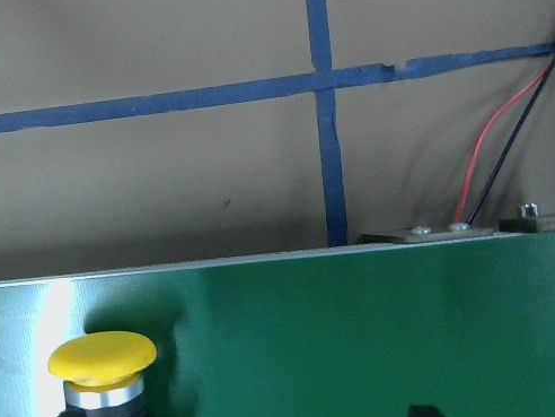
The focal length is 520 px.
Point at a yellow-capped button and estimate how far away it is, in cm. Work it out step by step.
Location: (98, 359)
Endpoints: (48, 362), (154, 356)
Span in the image = sqrt((154 - 48)**2 + (362 - 356)**2) = 106 px
Physical span ~ 4.0 cm
Depth = focal length * physical span / span in the image = 520 * 4.0 / 106 = 19.6 cm
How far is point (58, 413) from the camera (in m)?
0.218
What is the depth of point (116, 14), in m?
0.283
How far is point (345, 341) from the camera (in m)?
0.205
